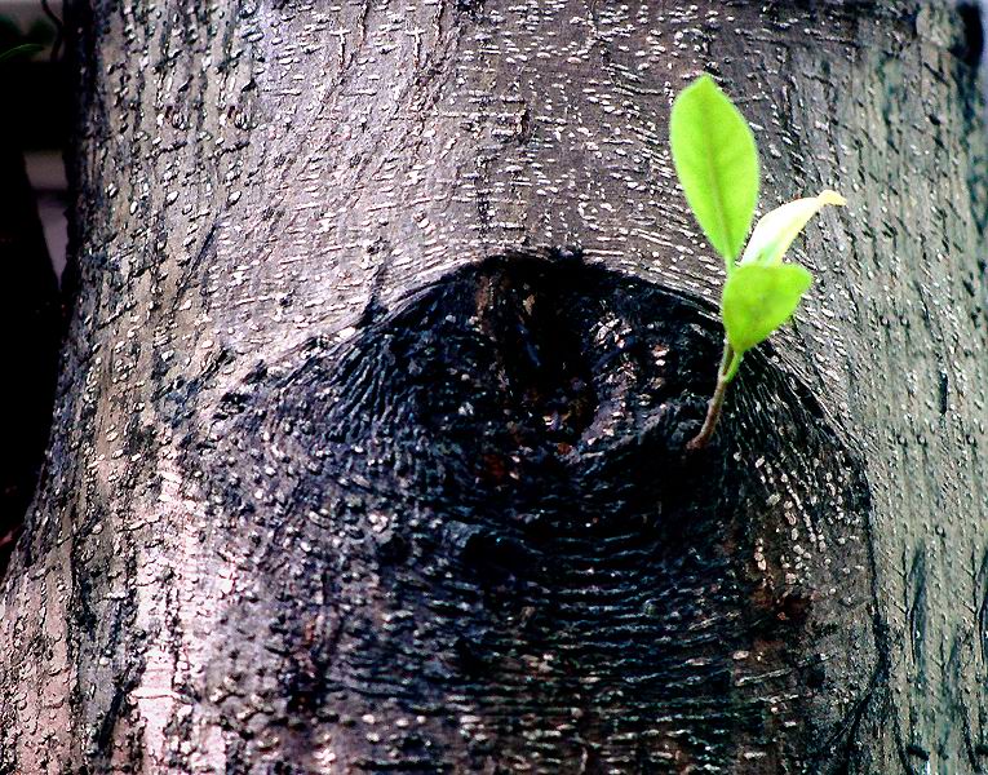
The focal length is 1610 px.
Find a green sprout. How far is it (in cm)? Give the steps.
Position in the image: (729, 225)
Opposite edges: (708, 75), (708, 439)
Apparent size = 439 − 75 = 364 px
Physical size ≈ 9.3 cm
Depth = focal length × physical size ÷ apparent size = 1610 × 9.3 ÷ 364 = 41.1 cm
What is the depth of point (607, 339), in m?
0.456
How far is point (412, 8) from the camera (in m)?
0.530
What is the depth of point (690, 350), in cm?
45.5
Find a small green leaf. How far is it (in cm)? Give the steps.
Position in the image: (716, 163)
Opposite edges: (698, 78), (731, 266)
Apparent size = √((731 − 698)² + (266 − 78)²) = 191 px
Physical size ≈ 4.9 cm
Depth = focal length × physical size ÷ apparent size = 1610 × 4.9 ÷ 191 = 41.3 cm
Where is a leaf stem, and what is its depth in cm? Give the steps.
Position in the image: (717, 397)
Opposite edges: (698, 448), (732, 349)
Apparent size = √((732 − 698)² + (448 − 349)²) = 105 px
Physical size ≈ 2.8 cm
Depth = focal length × physical size ÷ apparent size = 1610 × 2.8 ÷ 105 = 42.9 cm
